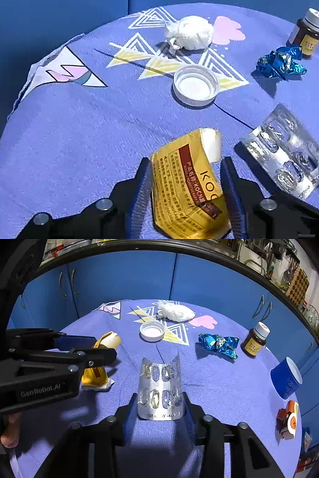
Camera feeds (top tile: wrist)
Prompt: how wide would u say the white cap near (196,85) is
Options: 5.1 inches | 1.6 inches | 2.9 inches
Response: 1.6 inches

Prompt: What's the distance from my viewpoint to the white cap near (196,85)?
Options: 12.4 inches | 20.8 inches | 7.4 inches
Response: 7.4 inches

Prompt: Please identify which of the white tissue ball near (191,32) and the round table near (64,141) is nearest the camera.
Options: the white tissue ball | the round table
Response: the round table

